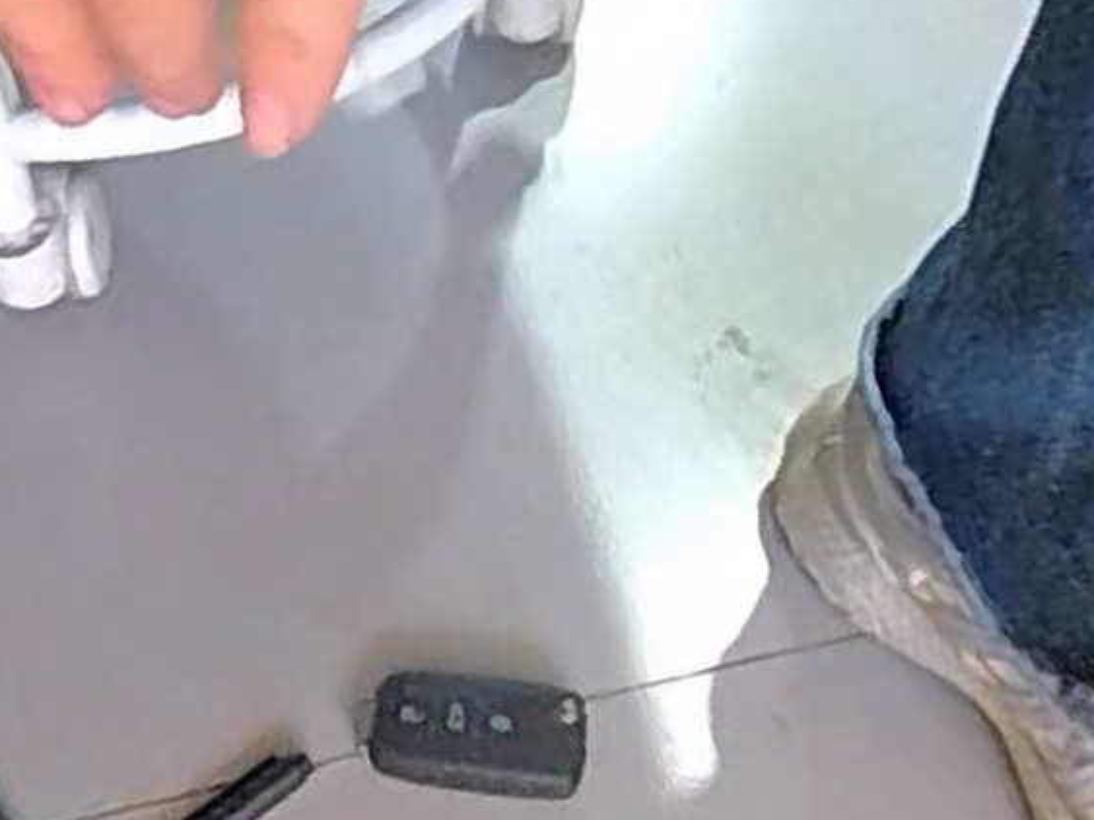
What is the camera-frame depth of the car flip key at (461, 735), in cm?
46.7
